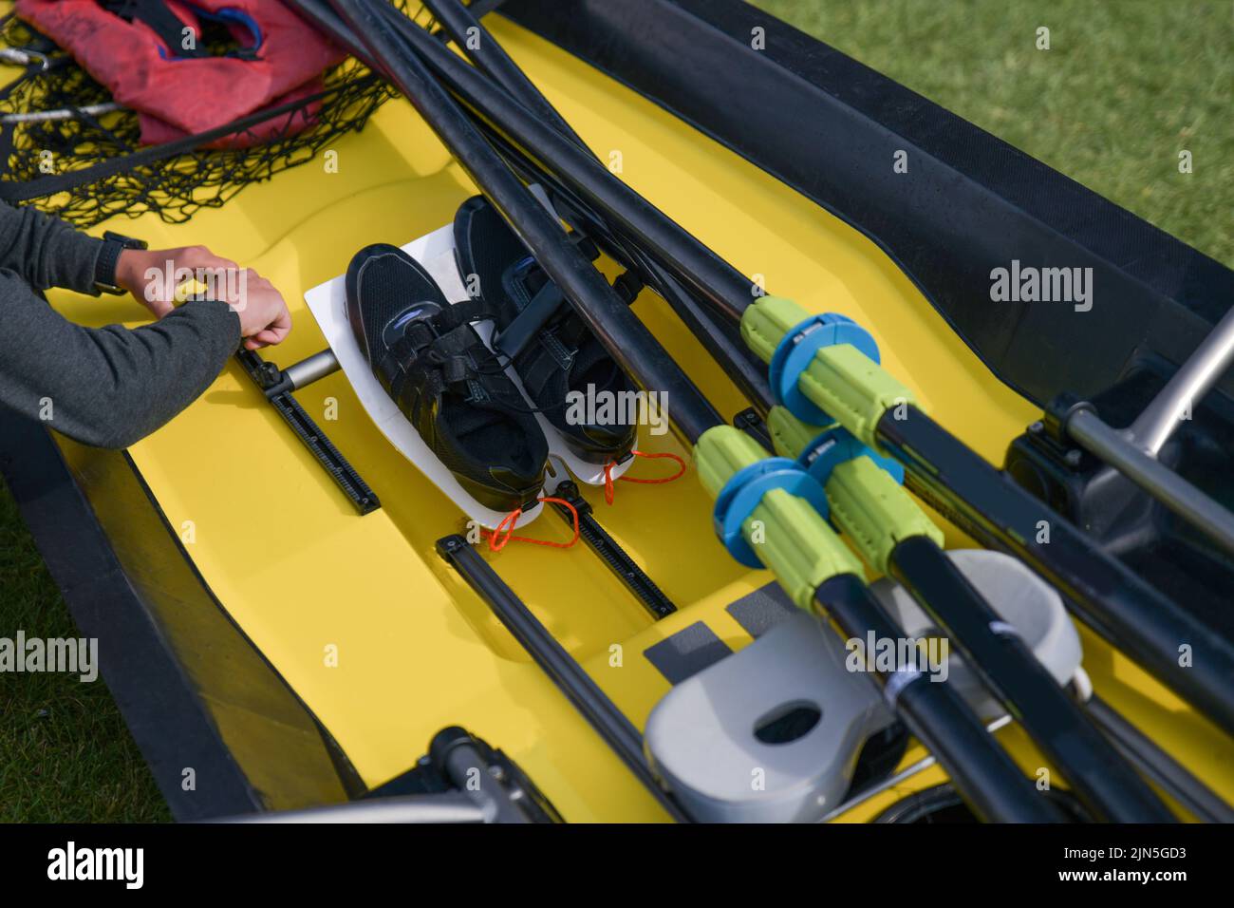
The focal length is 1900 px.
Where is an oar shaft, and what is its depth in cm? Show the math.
Pixel: (1025, 687)
Edges: (900, 543), (1144, 821)
Apparent size = sqrt((1144 - 900)^2 + (821 - 543)^2) = 370 px
True size ≈ 37.3 cm
Distance = focal length * true size / apparent size = 1900 * 37.3 / 370 = 191.5 cm
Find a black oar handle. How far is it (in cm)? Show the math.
Pixel: (938, 714)
Edges: (827, 580), (1029, 821)
Apparent size = sqrt((1029 - 827)^2 + (821 - 580)^2) = 314 px
True size ≈ 31.5 cm
Distance = focal length * true size / apparent size = 1900 * 31.5 / 314 = 190.6 cm
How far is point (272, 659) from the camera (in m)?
2.34
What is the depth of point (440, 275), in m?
2.78
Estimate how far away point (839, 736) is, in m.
2.01
